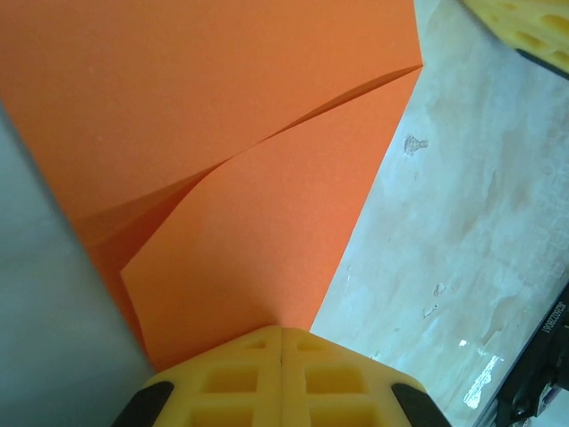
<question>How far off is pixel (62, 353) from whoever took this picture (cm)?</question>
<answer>6.0 cm</answer>
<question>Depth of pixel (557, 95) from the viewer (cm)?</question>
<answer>19.3 cm</answer>
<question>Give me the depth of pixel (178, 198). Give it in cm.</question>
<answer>6.7 cm</answer>
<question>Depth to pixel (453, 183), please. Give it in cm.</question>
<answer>13.8 cm</answer>
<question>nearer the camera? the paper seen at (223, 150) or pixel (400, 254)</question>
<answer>the paper seen at (223, 150)</answer>
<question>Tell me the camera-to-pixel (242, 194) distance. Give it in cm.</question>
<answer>7.8 cm</answer>
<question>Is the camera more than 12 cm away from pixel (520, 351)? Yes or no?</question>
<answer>yes</answer>
